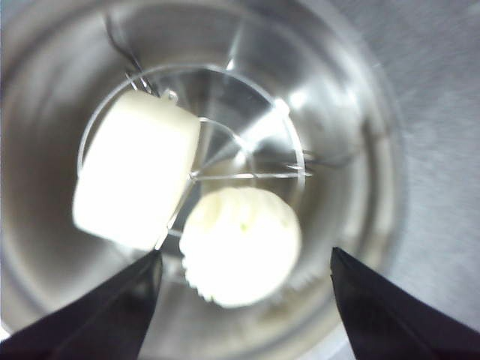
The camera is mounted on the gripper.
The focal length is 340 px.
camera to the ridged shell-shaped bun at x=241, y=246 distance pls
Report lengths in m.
0.137 m.
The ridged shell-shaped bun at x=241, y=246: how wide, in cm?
5.2 cm.
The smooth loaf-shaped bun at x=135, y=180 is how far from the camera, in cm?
13.2 cm.
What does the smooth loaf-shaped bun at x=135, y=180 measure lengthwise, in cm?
6.4 cm.
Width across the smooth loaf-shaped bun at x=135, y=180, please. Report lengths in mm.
40 mm.
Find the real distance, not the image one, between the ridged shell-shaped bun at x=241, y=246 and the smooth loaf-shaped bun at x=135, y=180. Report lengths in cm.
5.0 cm.
